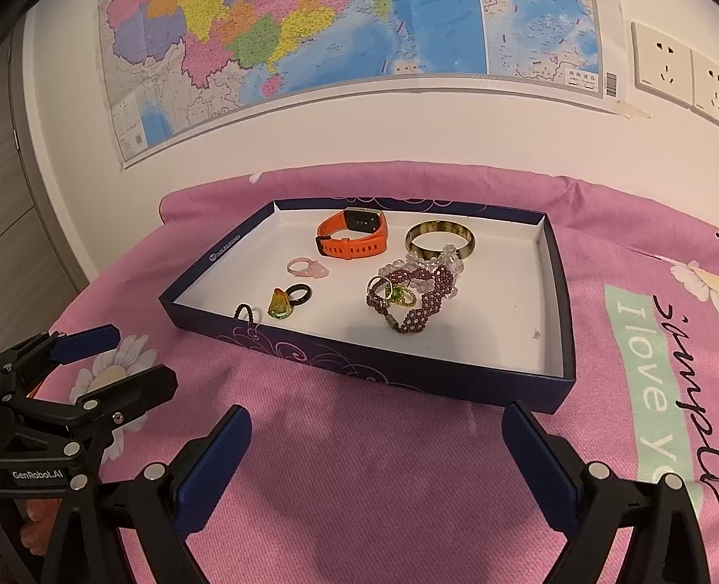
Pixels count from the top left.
Give me the depth of the point at (498, 483). I need it in inches.
About 4.4 inches.
Between the point at (498, 483) and the point at (119, 346), how far is it in inches?
About 12.8 inches.
How much distance separates the camera from the point at (135, 176) in inches?
About 22.0 inches.
does the point at (433, 340) sit closer to the lens than the point at (119, 346) does
Reply YES or NO.
YES.
Which one is farther, camera-wise: the point at (344, 535) or the point at (457, 426)?
The point at (457, 426).
The point at (604, 392): more than 3.6 inches from the lens or not? Reply YES or NO.
YES.
